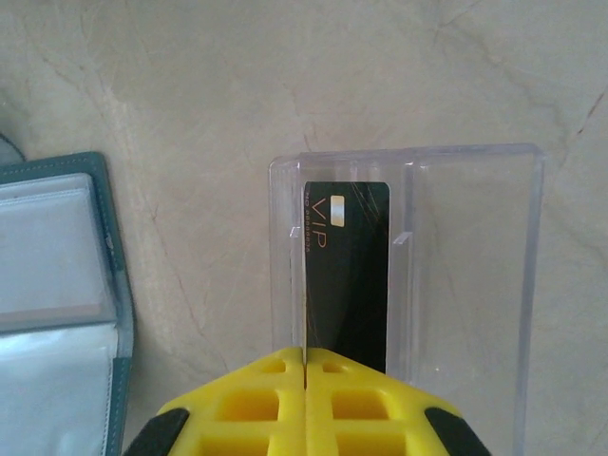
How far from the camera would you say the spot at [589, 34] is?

14.3 centimeters.

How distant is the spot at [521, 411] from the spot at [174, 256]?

17.3 centimeters.

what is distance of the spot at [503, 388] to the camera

16.5 centimeters.

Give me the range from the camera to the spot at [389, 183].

15.9 centimeters.

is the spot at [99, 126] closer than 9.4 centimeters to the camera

No.

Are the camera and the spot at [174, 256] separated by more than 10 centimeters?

Yes.

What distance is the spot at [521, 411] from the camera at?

16.6 centimeters.

